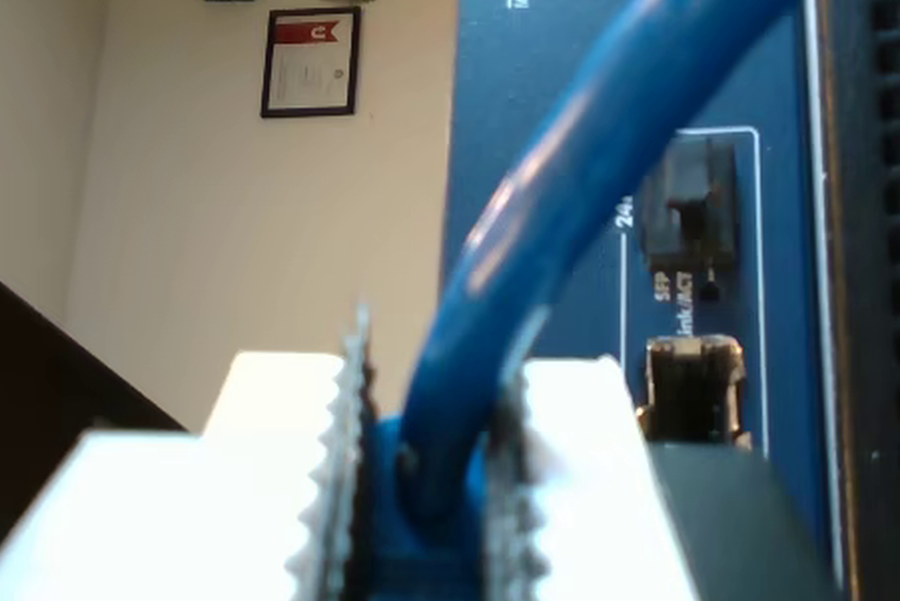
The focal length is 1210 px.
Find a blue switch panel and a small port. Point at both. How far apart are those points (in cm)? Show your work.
Blue switch panel: pixel (785, 320), depth: about 15.8 cm
Small port: pixel (695, 390), depth: about 16.0 cm
Offset in the image plane: about 1.4 cm
Depth offset = 16.0 - 15.8 = 0.2 cm
Straight-line distance = sqrt(offset in the image plane^2 + depth offset^2) = sqrt(1.4^2 + 0.2^2) = 1.4 cm
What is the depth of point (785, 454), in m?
0.152
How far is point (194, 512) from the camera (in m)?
0.084
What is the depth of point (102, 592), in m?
0.074
